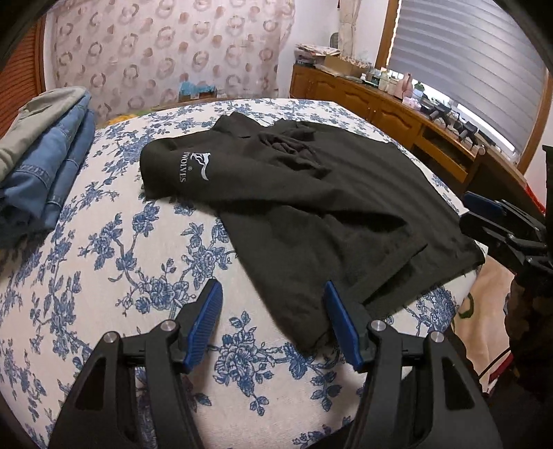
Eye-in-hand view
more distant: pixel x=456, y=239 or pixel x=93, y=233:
pixel x=456, y=239
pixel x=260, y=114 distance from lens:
0.32 metres
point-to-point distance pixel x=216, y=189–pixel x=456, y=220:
0.28 metres
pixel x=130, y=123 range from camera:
0.27 metres
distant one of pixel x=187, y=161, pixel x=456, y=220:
pixel x=456, y=220
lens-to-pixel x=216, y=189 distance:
0.16 metres
